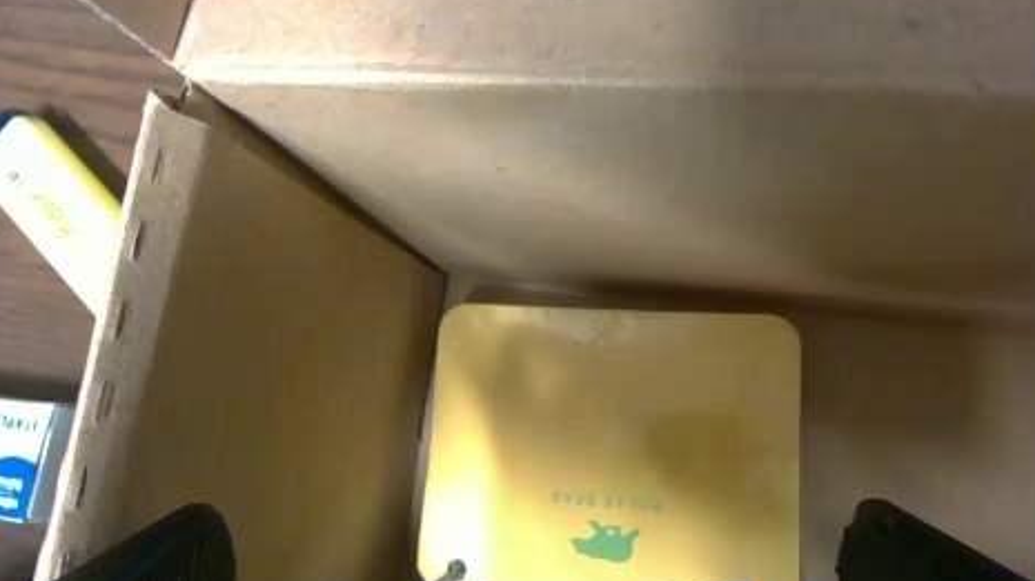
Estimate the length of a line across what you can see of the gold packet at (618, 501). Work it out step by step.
Actual size ~ 8.2 cm
Opposite edges: (421, 495), (799, 508)
Size in the image = sqrt((799 - 421)**2 + (508 - 495)**2) = 378 px
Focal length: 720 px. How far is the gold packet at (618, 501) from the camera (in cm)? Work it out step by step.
Distance = focal length * actual size / size in the image = 720 * 8.2 / 378 = 15.6 cm
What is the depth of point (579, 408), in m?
0.162
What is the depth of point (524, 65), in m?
0.085
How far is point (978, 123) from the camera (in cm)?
7.8
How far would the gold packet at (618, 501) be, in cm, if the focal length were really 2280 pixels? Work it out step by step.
Distance = focal length * actual size / size in the image = 2280 * 8.2 / 378 = 49.5 cm
